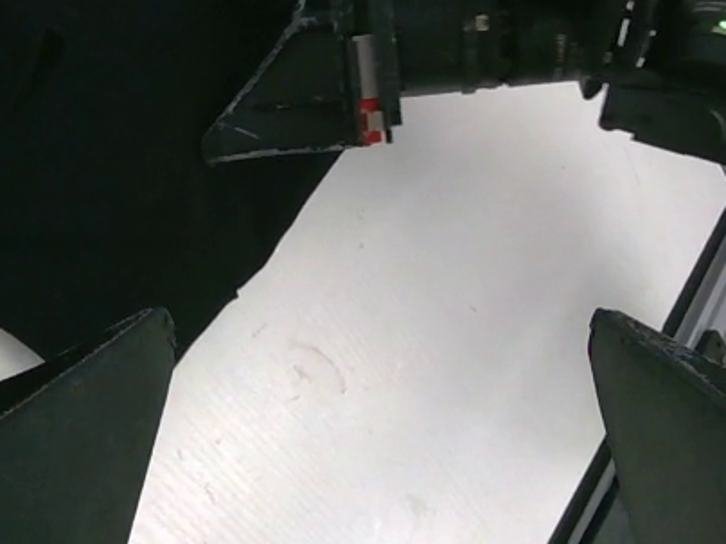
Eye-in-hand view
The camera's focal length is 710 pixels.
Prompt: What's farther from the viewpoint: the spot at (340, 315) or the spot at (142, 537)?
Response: The spot at (340, 315)

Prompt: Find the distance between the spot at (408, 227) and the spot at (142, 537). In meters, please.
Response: 0.234 metres

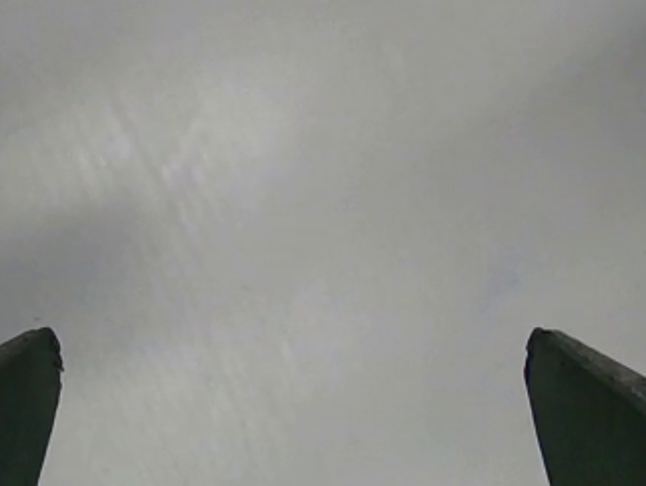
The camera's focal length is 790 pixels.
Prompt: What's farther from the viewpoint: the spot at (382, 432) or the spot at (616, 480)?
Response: The spot at (382, 432)

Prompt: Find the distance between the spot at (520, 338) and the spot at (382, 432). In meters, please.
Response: 0.077 metres

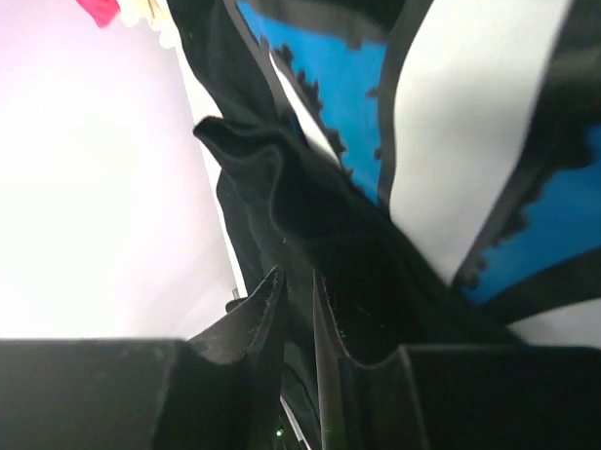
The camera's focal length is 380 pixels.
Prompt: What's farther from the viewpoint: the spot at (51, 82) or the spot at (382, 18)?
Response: The spot at (51, 82)

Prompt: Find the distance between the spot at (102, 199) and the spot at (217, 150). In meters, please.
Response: 0.508 metres

